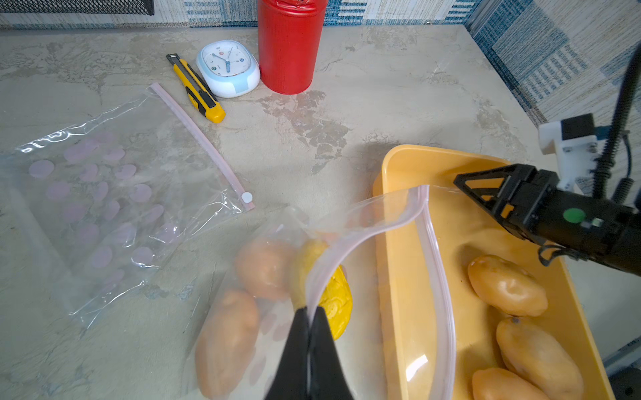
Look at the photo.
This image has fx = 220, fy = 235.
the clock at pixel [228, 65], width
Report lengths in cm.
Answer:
9.4 cm
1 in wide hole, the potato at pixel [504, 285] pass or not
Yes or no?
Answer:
no
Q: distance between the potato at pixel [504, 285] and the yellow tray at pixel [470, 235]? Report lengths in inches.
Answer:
3.9 in
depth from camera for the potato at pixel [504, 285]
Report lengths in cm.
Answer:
28.0 cm
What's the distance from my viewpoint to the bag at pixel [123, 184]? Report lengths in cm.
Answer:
31.5 cm
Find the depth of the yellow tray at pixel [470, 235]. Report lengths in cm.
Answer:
36.6 cm
